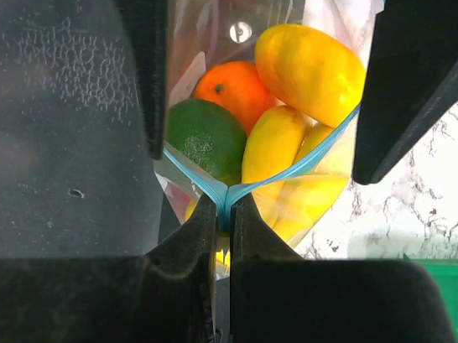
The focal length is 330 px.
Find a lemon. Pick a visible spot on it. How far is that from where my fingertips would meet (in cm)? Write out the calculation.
Where the fingertips would meet: at (232, 196), depth ≈ 14.9 cm
Lemon: at (310, 67), depth ≈ 20.0 cm
Forward = object depth - fingertip depth = 20.0 - 14.9 = 5.1 cm
Right of the fingertips ≈ 4.5 cm
Down from the fingertips ≈ -7.2 cm
Total distance = sqrt(forward^2 + right^2 + down^2) = sqrt(5.1^2 + 4.5^2 + (-7.2)^2) = 9.9 cm
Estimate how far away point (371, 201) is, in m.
0.437
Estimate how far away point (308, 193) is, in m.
0.200
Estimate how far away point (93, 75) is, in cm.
47.8
